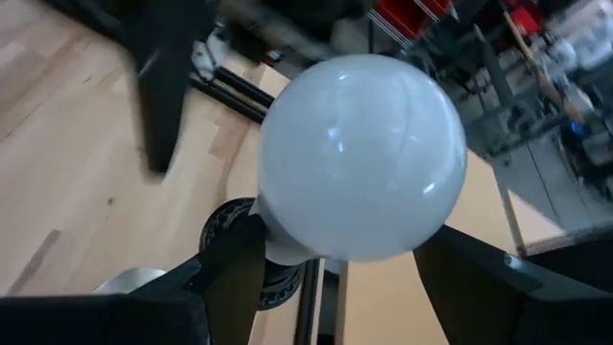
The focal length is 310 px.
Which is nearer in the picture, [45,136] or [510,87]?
[45,136]

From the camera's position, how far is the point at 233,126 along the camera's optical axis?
23.92 inches

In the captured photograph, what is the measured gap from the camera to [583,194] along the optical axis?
4.83 meters

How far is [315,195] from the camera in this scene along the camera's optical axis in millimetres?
81

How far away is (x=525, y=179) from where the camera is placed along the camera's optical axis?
4055mm

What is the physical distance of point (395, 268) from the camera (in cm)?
68.0

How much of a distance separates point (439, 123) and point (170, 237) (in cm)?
44.6

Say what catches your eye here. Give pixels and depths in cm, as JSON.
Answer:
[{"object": "frosted globe", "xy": [362, 157], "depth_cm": 7.7}]

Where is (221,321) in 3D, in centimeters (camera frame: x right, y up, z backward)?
(-1.9, -3.2, -6.8)

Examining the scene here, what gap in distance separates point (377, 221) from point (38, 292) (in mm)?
422

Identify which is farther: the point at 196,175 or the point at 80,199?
the point at 196,175

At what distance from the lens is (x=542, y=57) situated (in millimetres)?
2699

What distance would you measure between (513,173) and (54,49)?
14.906 ft

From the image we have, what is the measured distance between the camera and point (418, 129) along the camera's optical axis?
7.7 centimetres

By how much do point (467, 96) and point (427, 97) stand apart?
438.8cm

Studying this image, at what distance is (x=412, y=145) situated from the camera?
3.03 inches

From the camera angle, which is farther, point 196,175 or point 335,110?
point 196,175

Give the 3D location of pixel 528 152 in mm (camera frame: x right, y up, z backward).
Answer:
(3355, 326, -4687)
